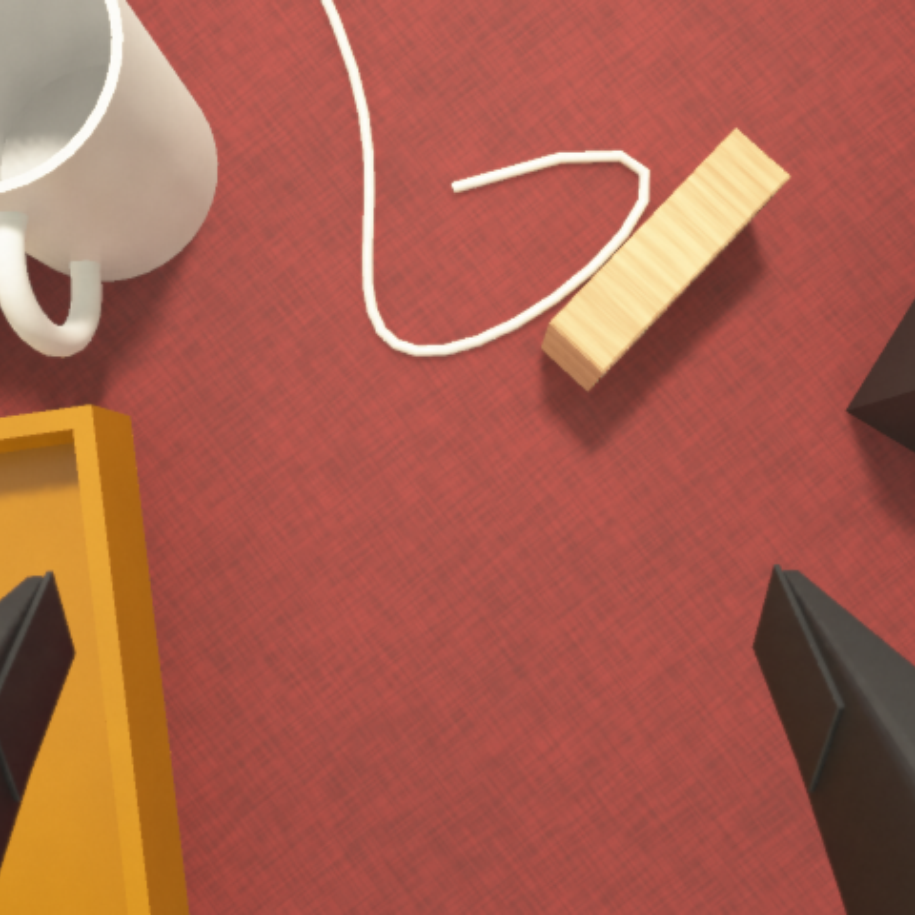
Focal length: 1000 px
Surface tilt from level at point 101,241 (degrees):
90 degrees
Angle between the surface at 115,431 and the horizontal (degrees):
90 degrees
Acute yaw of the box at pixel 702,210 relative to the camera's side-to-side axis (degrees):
46 degrees
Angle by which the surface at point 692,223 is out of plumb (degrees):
90 degrees
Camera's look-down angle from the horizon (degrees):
86 degrees
